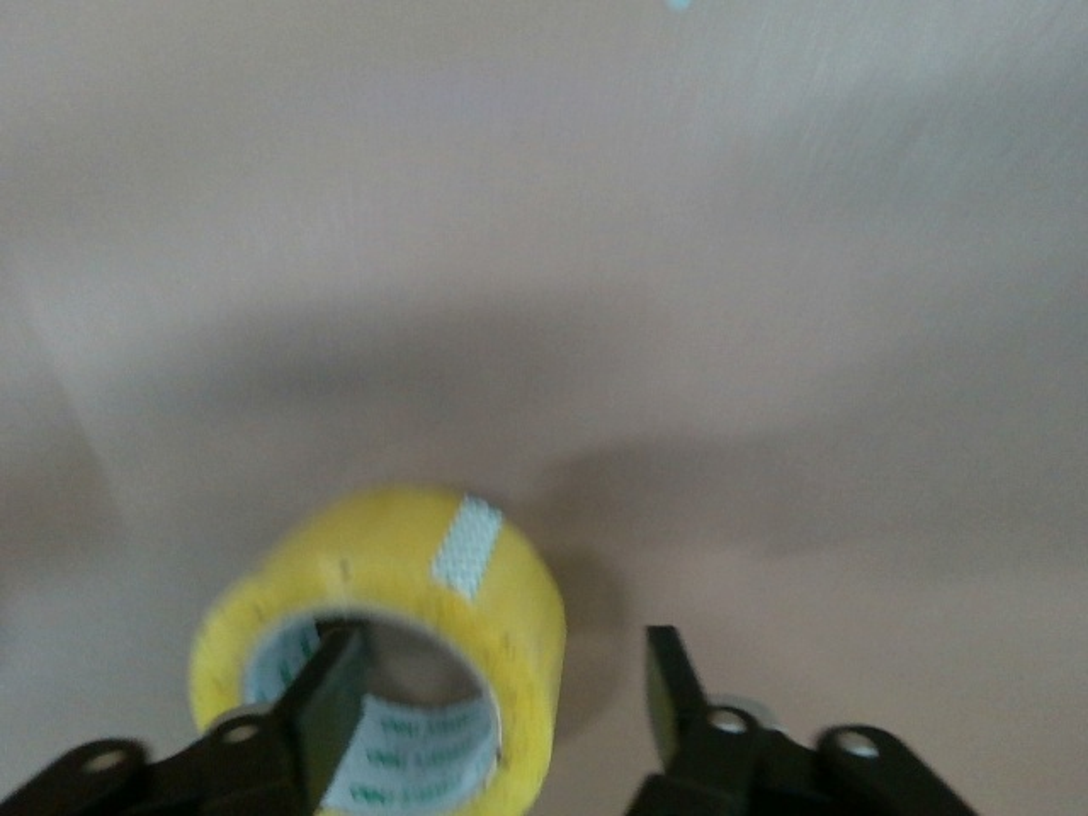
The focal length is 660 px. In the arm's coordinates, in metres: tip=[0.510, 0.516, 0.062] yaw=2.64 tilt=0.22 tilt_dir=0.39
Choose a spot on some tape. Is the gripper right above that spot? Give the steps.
Tape: at (429, 561)
Going straight down, the gripper lands at: (511, 626)
Error right in the image: about -0.023 m
Error up in the image: about 0.016 m
Image right, in the arm's axes = (cos(yaw), sin(yaw)) = (cos(2.64), sin(2.64)) = (-0.877, 0.481)
Image up, in the arm's axes = (-sin(yaw), cos(yaw)) = (-0.481, -0.877)
Move = error right * image right + error up * image up = -0.023 * (-0.877, 0.481) + 0.016 * (-0.481, -0.877) = (0.012, -0.025) m
Goal = tip + move = (0.510, 0.516) + (0.012, -0.025) = (0.522, 0.491) m
Length of the move = sqrt(0.012^2 + (-0.025)^2) = 0.028 m
Lined up (within 0.02 m)? 0.028 >= 0.02, so no
